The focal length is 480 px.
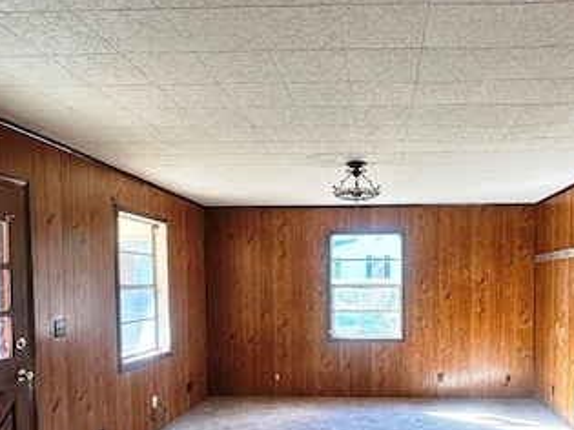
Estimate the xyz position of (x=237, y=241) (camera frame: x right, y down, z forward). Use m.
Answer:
(-0.59, 0.39, 6.44)

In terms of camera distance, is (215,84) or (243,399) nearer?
(215,84)

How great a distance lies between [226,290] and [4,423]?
139 inches

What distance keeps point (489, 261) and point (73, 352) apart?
461 cm

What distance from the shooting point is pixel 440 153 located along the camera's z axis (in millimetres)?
3658

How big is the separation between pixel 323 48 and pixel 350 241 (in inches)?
166

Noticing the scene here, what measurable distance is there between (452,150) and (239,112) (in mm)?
1612

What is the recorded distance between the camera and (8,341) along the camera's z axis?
3.15 metres

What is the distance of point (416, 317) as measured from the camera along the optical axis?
582 centimetres

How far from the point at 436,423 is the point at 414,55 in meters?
3.85

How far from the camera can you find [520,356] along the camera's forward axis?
5.46 meters

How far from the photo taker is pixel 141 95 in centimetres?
279

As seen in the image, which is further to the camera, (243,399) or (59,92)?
(243,399)

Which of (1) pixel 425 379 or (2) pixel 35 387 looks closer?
(2) pixel 35 387

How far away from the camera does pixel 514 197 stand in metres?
5.37

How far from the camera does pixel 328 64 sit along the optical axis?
2268 mm

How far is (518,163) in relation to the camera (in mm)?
3815

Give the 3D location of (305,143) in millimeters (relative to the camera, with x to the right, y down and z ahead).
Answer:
(160, -472, 3495)

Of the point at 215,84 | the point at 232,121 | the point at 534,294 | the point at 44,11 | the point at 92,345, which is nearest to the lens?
the point at 44,11

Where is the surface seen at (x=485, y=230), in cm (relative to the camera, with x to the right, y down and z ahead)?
(253, 20, 579)

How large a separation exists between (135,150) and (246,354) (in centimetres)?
332

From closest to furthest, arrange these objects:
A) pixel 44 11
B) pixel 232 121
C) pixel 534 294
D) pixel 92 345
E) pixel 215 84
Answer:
pixel 44 11 → pixel 215 84 → pixel 232 121 → pixel 92 345 → pixel 534 294

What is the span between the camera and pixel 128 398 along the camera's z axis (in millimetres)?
4389
